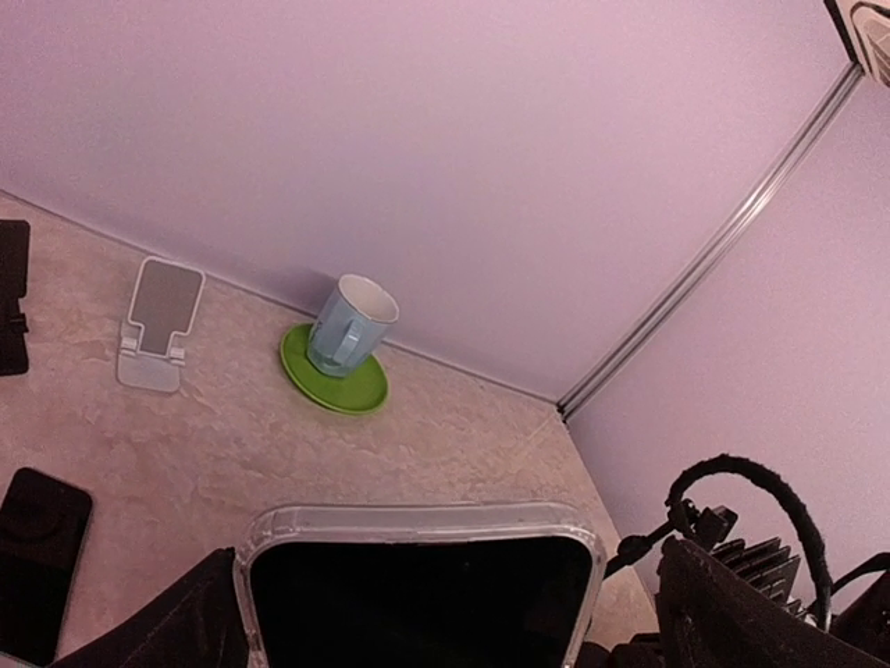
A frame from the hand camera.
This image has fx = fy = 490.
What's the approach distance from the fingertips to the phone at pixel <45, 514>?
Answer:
About 11.4 cm.
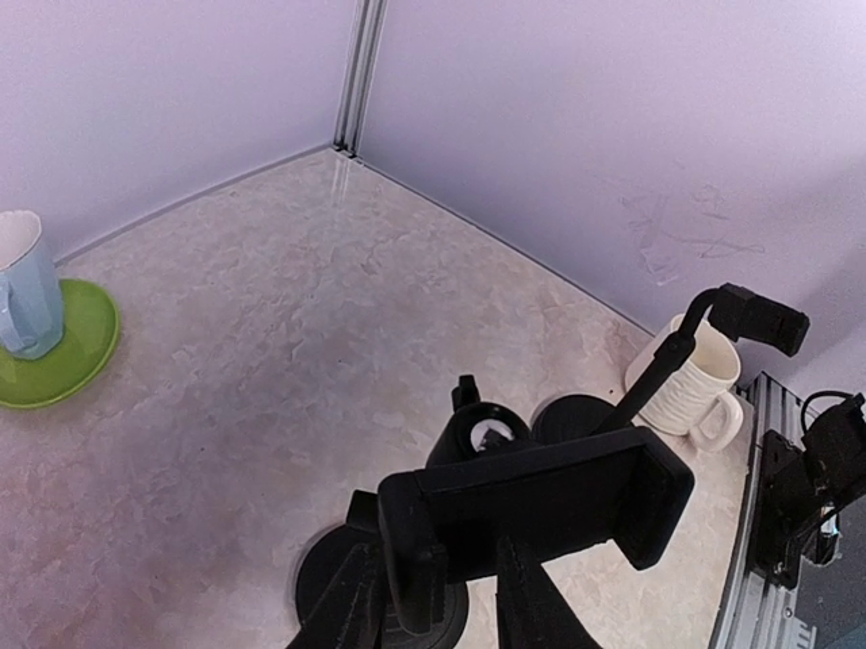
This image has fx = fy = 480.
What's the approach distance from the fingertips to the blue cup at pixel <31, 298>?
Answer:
About 19.4 cm.
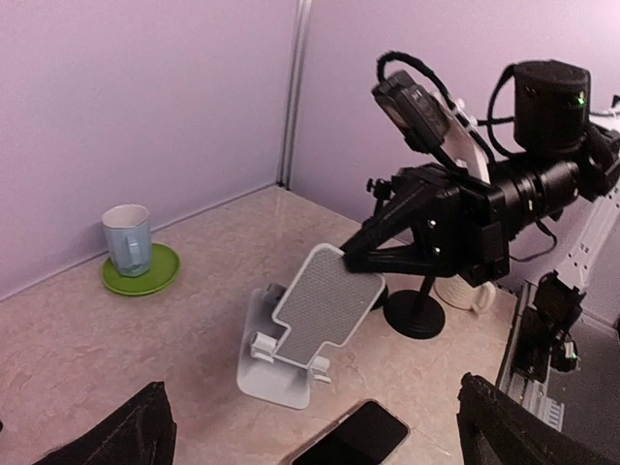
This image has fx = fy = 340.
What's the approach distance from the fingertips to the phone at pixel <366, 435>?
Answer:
About 15.1 cm.
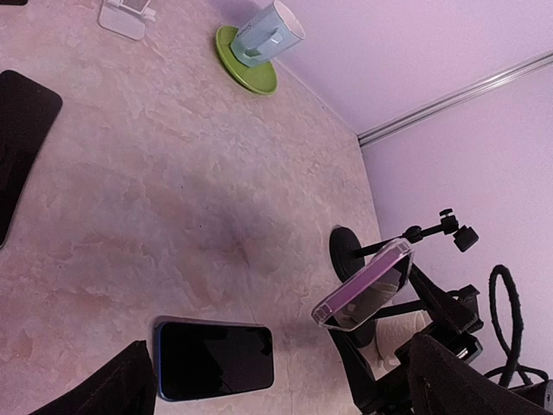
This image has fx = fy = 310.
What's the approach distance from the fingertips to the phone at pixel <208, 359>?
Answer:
About 10.5 cm.
